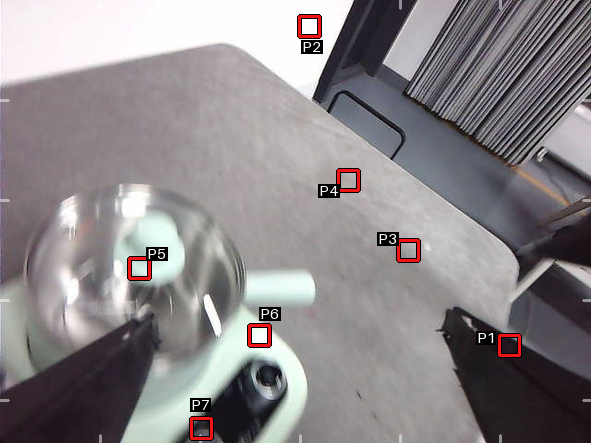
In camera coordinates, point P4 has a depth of 774 mm.
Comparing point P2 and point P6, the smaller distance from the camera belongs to point P6.
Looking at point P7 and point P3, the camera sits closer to point P7.
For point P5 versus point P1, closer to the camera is point P1.
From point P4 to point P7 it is 525 mm.
